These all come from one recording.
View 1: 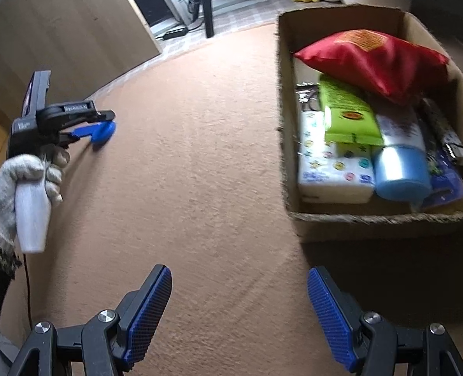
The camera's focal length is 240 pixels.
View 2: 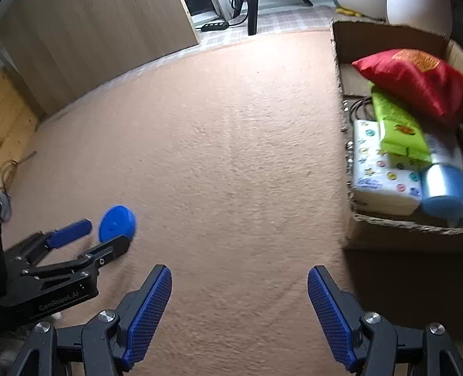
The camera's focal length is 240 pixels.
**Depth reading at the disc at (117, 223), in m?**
0.237

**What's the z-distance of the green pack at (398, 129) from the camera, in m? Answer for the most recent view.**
0.145

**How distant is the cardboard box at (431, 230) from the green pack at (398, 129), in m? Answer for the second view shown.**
0.089

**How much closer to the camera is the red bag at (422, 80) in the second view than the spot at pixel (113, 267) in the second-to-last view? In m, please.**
0.112

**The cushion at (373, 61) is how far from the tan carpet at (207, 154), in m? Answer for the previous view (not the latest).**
0.184

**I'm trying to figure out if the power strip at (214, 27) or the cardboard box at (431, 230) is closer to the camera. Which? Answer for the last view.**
cardboard box

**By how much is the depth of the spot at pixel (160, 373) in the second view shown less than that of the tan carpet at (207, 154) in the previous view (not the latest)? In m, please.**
0.099

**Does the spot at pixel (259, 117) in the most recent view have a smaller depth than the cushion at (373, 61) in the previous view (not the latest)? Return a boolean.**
False

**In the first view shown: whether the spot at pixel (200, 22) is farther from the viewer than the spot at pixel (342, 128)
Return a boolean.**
True

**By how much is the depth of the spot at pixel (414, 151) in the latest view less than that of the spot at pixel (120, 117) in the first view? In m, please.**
0.233

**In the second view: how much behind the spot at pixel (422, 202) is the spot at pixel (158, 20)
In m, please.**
0.261

